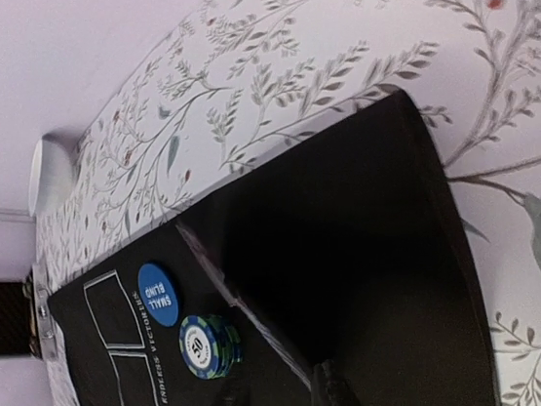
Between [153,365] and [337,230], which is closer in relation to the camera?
[337,230]

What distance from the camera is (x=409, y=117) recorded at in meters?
0.117

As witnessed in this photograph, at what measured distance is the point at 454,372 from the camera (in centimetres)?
10.0

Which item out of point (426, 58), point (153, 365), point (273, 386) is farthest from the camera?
point (153, 365)

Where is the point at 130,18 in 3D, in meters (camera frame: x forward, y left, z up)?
(0.253, 0.129, 0.169)

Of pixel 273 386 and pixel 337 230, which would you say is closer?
pixel 337 230

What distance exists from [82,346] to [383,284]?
0.424m

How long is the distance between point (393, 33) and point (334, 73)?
36mm

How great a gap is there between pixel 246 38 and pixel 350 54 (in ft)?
0.282

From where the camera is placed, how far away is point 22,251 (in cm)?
72.7

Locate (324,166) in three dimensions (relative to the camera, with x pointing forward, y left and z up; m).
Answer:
(0.138, -0.022, 0.015)

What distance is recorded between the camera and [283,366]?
0.153 metres

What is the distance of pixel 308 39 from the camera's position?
0.167m

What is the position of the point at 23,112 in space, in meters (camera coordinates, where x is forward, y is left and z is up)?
(0.351, 0.332, 0.121)

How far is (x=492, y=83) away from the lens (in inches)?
4.03

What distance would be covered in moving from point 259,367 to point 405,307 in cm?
9.0

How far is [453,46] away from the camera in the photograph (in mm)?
113

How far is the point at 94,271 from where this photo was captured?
1.001 feet

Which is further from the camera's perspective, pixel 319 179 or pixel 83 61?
pixel 83 61

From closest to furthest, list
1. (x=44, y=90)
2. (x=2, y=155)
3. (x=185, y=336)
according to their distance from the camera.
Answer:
(x=185, y=336) < (x=44, y=90) < (x=2, y=155)

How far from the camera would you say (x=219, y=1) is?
9.09 inches

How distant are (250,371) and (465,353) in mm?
116

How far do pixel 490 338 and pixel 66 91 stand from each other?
1.462 ft
